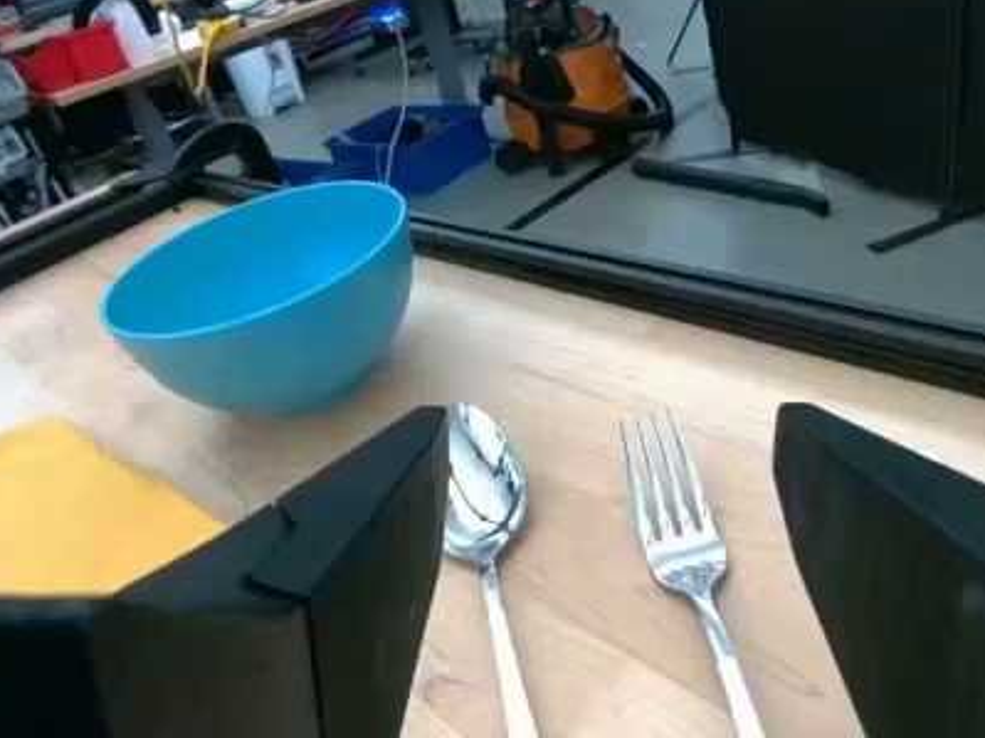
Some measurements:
If you cut the photo in half but wanted to keep the blue bowl at (201, 294), which half would you throw away, right or left?
a) left
b) right
b)
Which side should I shove the cloth at (30, 517) from, right or left, so it slides out of the frame across the closer side edge?
a) left
b) right
b)
